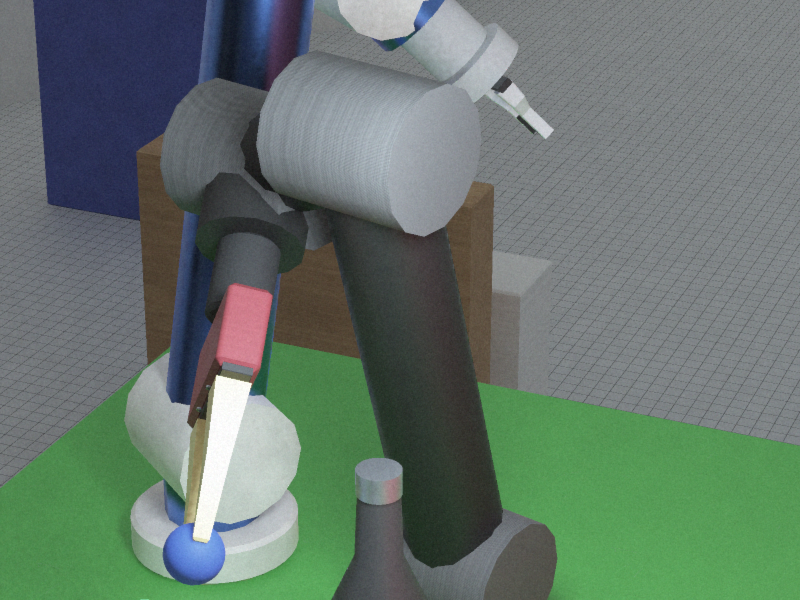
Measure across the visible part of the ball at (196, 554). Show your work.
Real span ≈ 3.8 cm
Endpoints: (163, 554), (224, 554)
Apparent span = 224 − 163 = 61 px
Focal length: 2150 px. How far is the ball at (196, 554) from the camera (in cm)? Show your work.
Depth = focal length × real span ÷ apparent span = 2150 × 3.8 ÷ 61 = 133.9 cm
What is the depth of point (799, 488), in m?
1.94
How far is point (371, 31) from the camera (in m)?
1.75
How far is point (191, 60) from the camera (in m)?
3.84
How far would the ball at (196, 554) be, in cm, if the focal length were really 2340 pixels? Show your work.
Depth = focal length × real span ÷ apparent span = 2340 × 3.8 ÷ 61 = 145.8 cm
